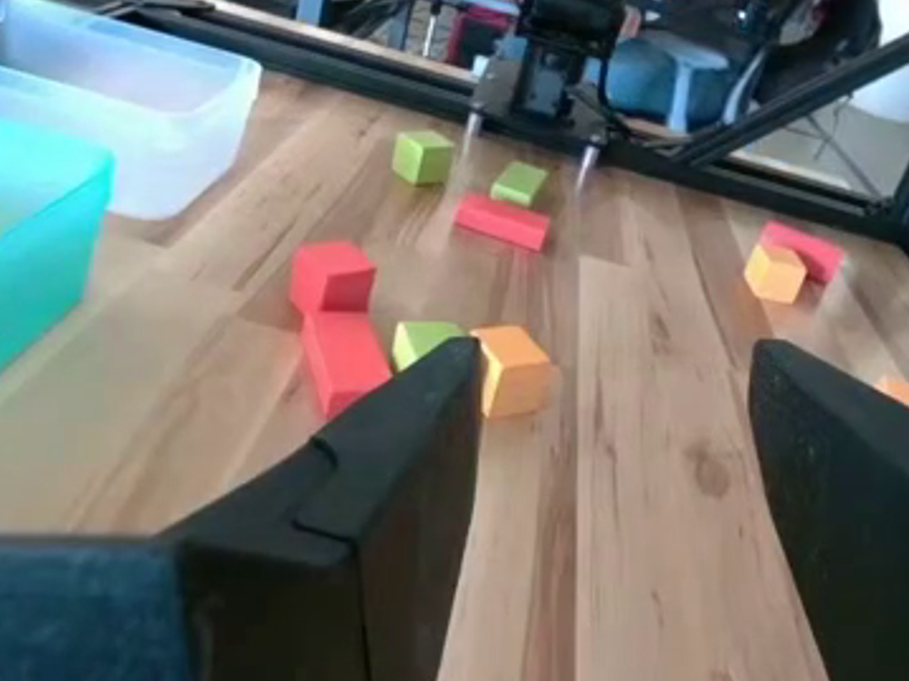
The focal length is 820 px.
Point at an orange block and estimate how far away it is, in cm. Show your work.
Location: (517, 383)
Endpoints: (510, 326), (522, 414)
Apparent size = sqrt((522 - 510)**2 + (414 - 326)**2) = 89 px
True size ~ 4.1 cm
Distance = focal length * true size / apparent size = 820 * 4.1 / 89 = 37.8 cm
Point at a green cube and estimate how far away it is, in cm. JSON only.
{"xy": [424, 155], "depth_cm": 57.8}
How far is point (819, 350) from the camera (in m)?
0.53
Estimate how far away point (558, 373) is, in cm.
42.1
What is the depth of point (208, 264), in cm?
42.1
